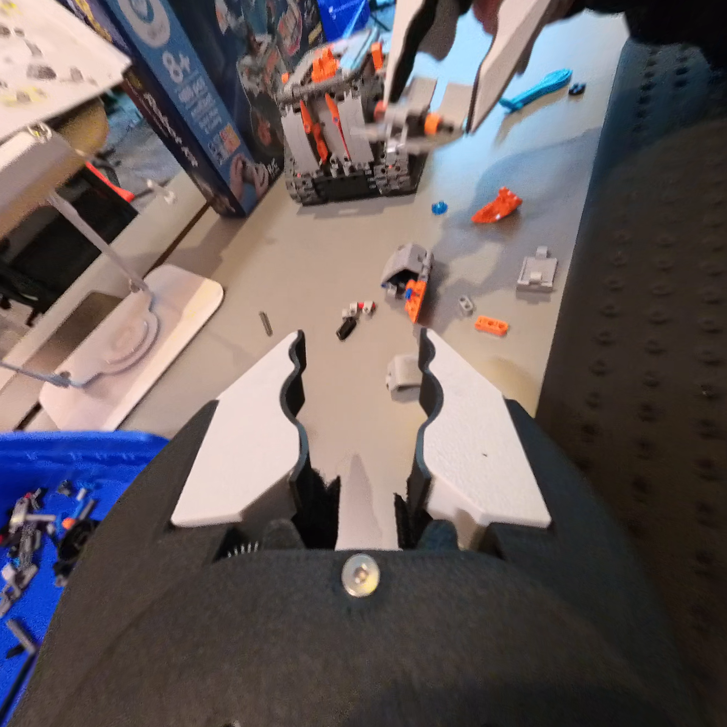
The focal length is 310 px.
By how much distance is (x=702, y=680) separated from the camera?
11.9 centimetres

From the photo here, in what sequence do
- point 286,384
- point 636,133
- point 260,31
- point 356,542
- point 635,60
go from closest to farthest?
point 286,384 → point 356,542 → point 636,133 → point 635,60 → point 260,31

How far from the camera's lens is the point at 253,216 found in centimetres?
42.9

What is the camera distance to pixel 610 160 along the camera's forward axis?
260mm

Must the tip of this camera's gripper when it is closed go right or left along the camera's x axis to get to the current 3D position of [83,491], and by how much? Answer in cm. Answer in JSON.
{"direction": "left", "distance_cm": 25.5}

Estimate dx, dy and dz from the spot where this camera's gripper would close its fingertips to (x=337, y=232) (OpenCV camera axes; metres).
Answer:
(-0.031, -0.137, 0.203)

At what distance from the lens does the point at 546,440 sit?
78 mm

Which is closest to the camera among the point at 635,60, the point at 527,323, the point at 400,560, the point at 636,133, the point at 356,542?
the point at 400,560

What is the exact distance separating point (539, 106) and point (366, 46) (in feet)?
0.695

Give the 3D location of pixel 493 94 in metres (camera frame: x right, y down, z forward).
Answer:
(0.072, -0.149, 0.168)

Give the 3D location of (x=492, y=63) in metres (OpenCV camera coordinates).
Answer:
(0.068, -0.158, 0.160)

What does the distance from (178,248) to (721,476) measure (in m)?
0.582

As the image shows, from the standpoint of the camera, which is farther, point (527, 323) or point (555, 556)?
point (527, 323)

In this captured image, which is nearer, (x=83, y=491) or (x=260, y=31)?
(x=83, y=491)

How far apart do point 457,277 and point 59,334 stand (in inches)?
21.43

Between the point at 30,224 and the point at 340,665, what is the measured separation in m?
1.597

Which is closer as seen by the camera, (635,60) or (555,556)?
(555,556)

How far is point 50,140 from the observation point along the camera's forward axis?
23.6cm

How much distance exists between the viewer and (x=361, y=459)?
222mm

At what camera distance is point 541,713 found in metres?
0.037

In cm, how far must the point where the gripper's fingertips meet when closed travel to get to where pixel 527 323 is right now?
15.0

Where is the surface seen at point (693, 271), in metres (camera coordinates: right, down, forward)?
(0.210, -0.059, 0.194)

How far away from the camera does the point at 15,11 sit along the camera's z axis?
0.248 metres

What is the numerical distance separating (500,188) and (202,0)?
1.198 ft

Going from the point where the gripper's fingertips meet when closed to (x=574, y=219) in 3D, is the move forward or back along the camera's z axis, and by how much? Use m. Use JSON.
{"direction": "forward", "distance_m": 0.112}

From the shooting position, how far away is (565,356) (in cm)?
19.8

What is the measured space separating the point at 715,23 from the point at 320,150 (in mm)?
325
